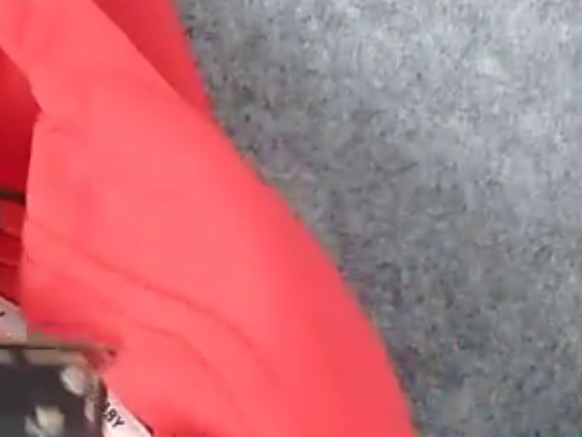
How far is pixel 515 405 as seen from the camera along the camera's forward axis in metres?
0.286

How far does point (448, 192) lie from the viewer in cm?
27.9

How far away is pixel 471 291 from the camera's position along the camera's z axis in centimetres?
28.1

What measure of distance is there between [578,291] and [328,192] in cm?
8.9

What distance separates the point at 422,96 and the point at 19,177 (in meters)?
0.118

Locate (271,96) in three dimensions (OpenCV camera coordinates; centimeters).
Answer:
(-0.5, -3.4, 26.6)

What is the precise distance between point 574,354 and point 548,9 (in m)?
0.109

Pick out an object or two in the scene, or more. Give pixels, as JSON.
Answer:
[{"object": "red shirt", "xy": [149, 238]}]

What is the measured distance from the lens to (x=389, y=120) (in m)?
0.274

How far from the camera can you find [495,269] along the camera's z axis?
283 millimetres

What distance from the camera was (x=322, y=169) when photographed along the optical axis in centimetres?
27.0

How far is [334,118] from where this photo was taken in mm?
271

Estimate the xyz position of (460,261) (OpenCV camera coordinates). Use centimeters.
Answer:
(5.2, 1.3, 28.0)

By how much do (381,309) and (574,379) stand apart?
7.1 centimetres

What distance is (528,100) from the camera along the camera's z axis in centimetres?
28.3
